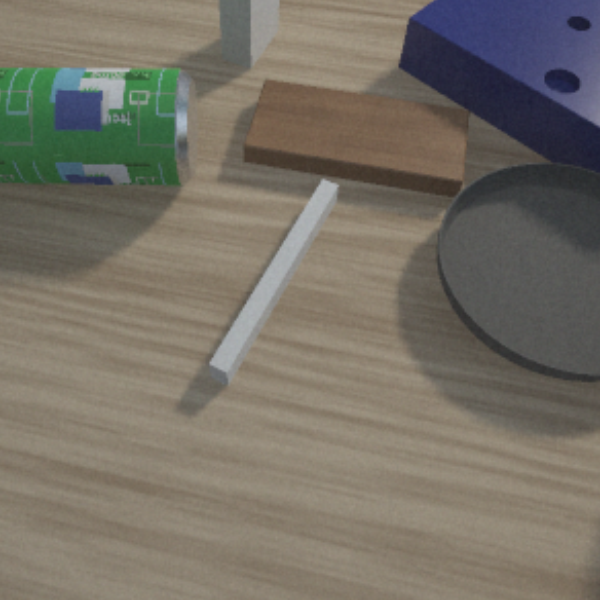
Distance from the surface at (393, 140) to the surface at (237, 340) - 13.2 centimeters
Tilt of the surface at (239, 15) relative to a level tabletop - 90°
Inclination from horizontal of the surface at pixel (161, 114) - 31°
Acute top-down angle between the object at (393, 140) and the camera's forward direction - 84°
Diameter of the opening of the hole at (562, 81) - 1.7 centimeters
